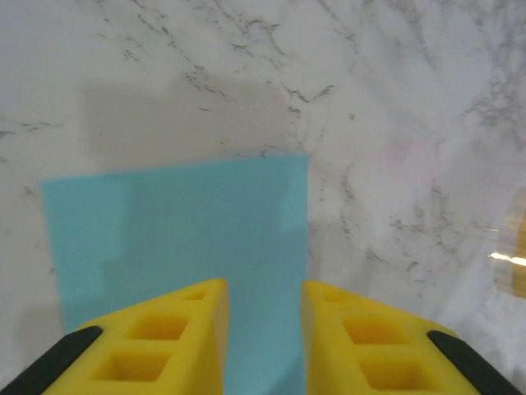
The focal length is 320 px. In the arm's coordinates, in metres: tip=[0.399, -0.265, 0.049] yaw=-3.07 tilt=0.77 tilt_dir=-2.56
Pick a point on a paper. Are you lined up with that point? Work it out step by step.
Paper: at (137, 236)
Where the gripper would land if it went straight down: (205, 261)
Error right in the picture ≈ -0.024 m
Error up in the picture ≈ 0.014 m
Picture right, in the arm's axes = (cos(yaw), sin(yaw)) = (cos(-3.07), sin(-3.07)) = (-0.997, -0.072)
Picture up, in the arm's axes = (-sin(yaw), cos(yaw)) = (0.072, -0.997)
Move = error right · picture right + error up · picture up = -0.024 · (-0.997, -0.072) + 0.014 · (0.072, -0.997) = (0.025, -0.012) m
New position = tip + move = (0.399, -0.265) + (0.025, -0.012) = (0.424, -0.277) m
Distance to move = √(0.025² + (-0.012)²) = 0.028 m
Lined up (within 0.02 m)? 0.028 ≥ 0.02, so no
